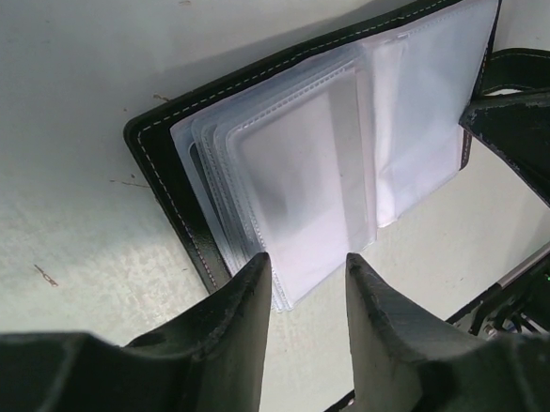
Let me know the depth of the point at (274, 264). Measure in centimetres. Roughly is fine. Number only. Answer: 15
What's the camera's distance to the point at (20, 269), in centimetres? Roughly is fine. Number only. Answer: 12
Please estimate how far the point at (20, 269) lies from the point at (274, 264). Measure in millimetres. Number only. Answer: 80
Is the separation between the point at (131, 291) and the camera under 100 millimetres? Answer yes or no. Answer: No.
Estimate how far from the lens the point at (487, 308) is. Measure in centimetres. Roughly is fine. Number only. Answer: 39
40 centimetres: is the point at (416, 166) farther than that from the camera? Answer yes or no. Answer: No.
